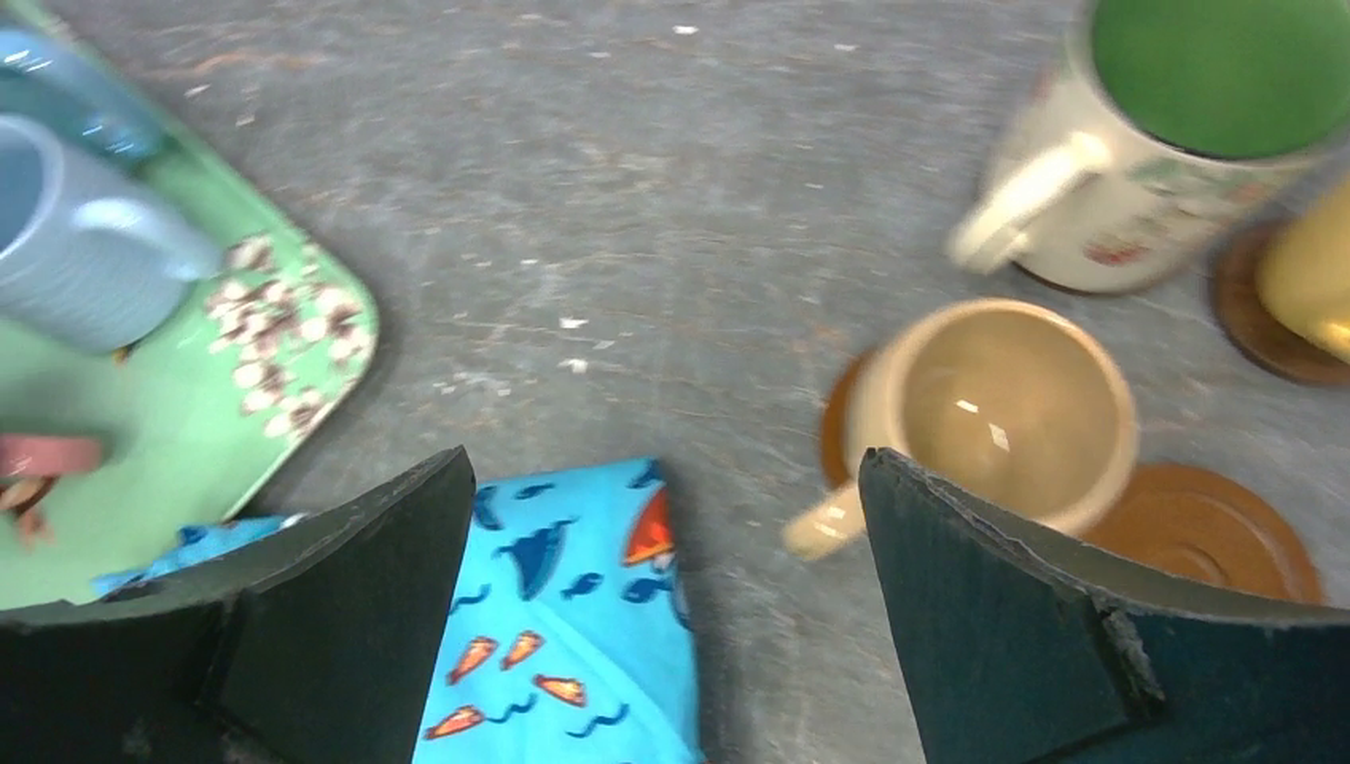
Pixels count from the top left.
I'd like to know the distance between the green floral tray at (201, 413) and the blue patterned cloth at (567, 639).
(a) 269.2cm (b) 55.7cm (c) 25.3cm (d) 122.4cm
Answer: (c)
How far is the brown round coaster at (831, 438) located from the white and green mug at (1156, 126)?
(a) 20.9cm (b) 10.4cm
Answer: (a)
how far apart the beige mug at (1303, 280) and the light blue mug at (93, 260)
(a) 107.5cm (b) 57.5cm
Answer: (b)
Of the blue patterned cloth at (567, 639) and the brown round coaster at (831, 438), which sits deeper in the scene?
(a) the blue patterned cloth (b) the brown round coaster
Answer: (b)
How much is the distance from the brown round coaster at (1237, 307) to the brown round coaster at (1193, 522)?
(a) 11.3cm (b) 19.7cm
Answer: (a)
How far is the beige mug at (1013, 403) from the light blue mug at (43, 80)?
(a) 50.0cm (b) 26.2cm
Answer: (a)
